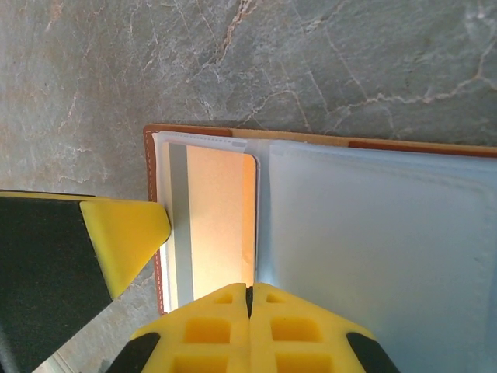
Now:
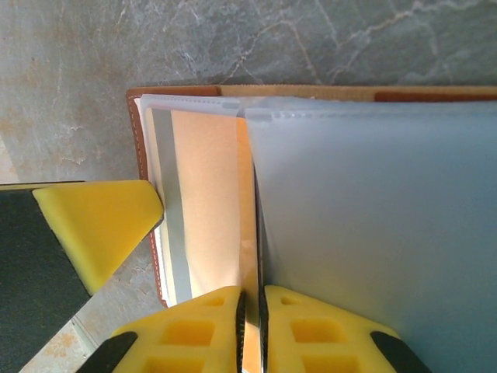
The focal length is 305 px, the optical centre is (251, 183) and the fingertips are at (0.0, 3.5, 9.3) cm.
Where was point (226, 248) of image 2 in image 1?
[230, 260]
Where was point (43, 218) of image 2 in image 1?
[84, 227]
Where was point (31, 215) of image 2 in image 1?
[74, 223]
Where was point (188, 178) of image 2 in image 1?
[199, 201]
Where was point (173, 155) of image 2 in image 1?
[185, 182]
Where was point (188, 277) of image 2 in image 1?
[191, 286]
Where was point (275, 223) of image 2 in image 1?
[274, 238]
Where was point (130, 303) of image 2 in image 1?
[118, 319]
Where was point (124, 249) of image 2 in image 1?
[141, 259]
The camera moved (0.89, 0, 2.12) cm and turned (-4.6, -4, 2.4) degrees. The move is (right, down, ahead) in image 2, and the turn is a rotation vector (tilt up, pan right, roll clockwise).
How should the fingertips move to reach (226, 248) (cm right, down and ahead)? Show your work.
Match in image 1: (230, 260)
Lens distortion: small
Without the rotation = (230, 260) rotated by (4.6, 4, -2.4) degrees = (254, 235)
Shift in x = 254 − 226 = 28 px
Pixels from centre = 254 − 251 = 3 px
Depth = (focal length × move right − pixels from centre × move ahead) ÷ shift = (305 × 0.89 − 3 × 2.12) ÷ 28 = (271.45 − 6.36) ÷ 28 = 265.09 ÷ 28 = 9.5 cm
Right of the camera = (x − centre x) × depth ÷ focal length = (226 − 251) × 9.5 ÷ 305 = -0.8 cm
Down from the camera = (y − centre y) × depth ÷ focal length = (248 − 183) × 9.5 ÷ 305 = 2.0 cm
From the fingertips = (right, down, depth) − fingertips = (-0.8, 2.0, 9.5) − (0.0, 3.5, 9.3) = (-0.8, -1.5, 0.2) cm
Would the fingertips close on that exact spot? maybe
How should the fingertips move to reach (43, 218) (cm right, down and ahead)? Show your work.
Match in image 1: (84, 227)
Lens distortion: small
Without the rotation = (84, 227) rotated by (4.6, 4, -2.4) degrees = (113, 207)
Shift in x = 113 − 43 = 70 px
Pixels from centre = 113 − 251 = -138 px
Depth = (focal length × move right − pixels from centre × move ahead) ÷ shift = (305 × 0.89 − (-138) × 2.12) ÷ 70 = (271.45 − (-292.56)) ÷ 70 = 564.01 ÷ 70 = 8.1 cm
Right of the camera = (x − centre x) × depth ÷ focal length = (43 − 251) × 8.1 ÷ 305 = -5.5 cm
Down from the camera = (y − centre y) × depth ÷ focal length = (218 − 183) × 8.1 ÷ 305 = 0.9 cm
From the fingertips = (right, down, depth) − fingertips = (-5.5, 0.9, 8.1) − (0.0, 3.5, 9.3) = (-5.5, -2.6, -1.2) cm
Would the fingertips close on that exact spot? no
